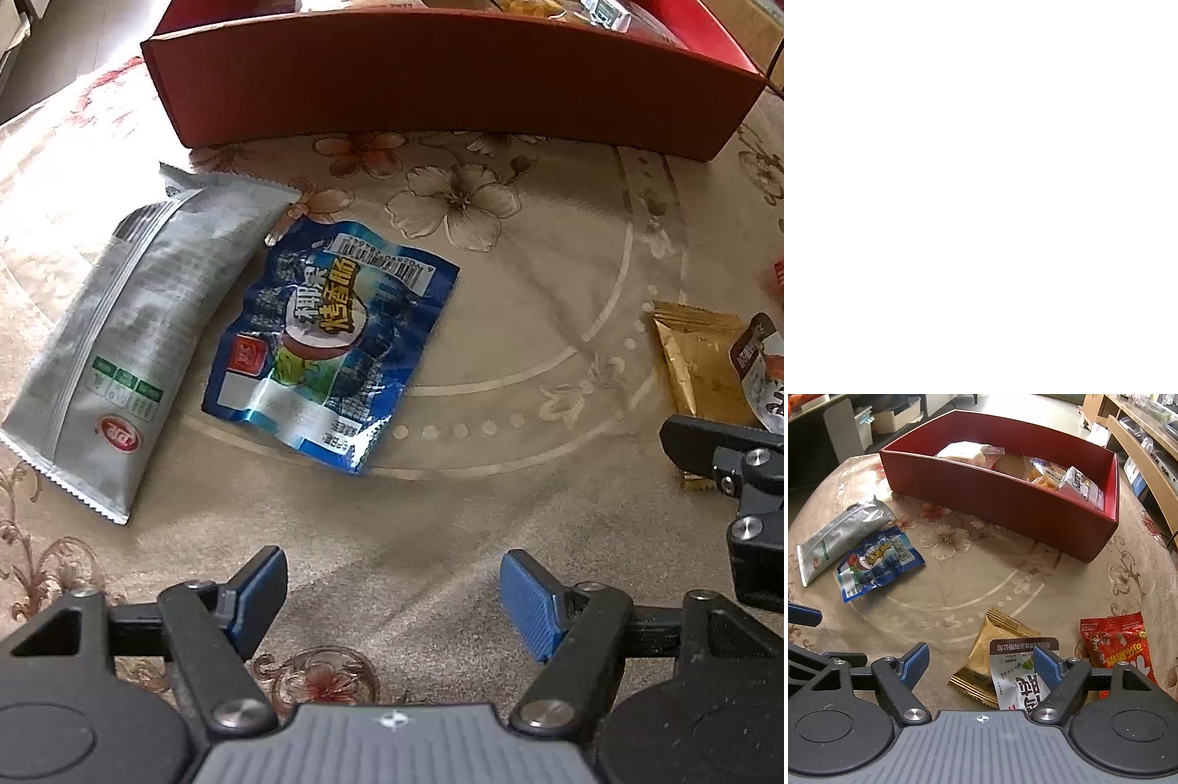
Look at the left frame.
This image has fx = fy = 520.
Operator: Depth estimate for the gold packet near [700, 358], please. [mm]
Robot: 184
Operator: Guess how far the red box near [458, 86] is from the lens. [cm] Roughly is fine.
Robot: 20
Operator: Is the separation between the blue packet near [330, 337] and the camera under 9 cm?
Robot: No
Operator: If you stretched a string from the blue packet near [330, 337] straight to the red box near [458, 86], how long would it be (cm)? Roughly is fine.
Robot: 13
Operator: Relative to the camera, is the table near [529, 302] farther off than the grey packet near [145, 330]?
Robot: Yes
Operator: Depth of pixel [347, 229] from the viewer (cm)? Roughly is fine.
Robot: 20
